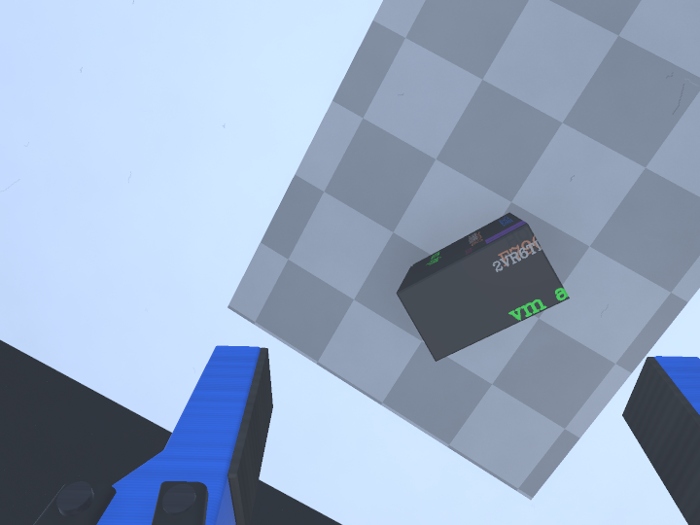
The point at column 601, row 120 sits 26.0 cm from the camera.
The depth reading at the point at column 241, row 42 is 29.6 cm.
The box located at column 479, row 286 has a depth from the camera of 21.3 cm.
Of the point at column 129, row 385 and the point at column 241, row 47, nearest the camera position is the point at column 241, row 47.
